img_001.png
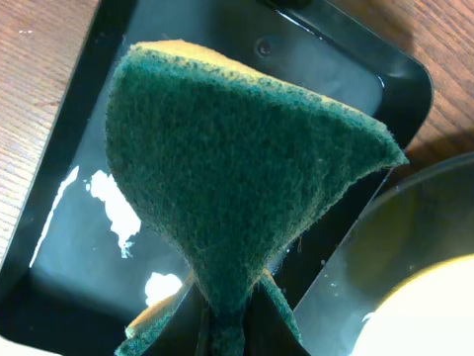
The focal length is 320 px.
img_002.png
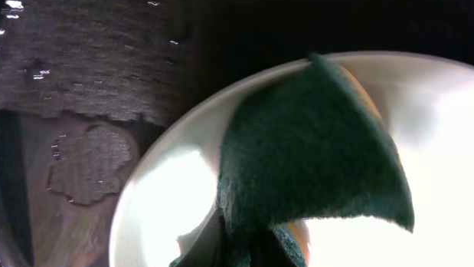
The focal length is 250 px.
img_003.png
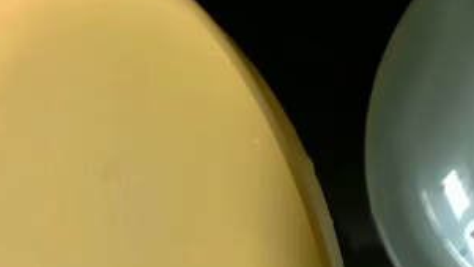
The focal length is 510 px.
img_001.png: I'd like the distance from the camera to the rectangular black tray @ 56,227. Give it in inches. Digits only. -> 8.7
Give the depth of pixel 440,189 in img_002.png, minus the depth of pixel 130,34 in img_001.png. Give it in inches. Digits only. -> -3.3
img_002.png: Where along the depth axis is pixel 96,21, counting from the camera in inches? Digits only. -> 3.3
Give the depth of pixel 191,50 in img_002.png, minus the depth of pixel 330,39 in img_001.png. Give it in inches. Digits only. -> -4.6
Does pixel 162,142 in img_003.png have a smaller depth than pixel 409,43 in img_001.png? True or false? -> true
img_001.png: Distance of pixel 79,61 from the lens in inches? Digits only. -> 6.0
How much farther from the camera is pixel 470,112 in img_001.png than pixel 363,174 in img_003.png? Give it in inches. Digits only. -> 1.6
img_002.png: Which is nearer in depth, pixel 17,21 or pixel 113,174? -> pixel 17,21
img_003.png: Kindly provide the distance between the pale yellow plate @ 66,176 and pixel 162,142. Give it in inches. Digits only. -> 1.4
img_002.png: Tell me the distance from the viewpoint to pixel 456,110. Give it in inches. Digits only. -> 3.6
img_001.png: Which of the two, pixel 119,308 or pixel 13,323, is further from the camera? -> pixel 119,308
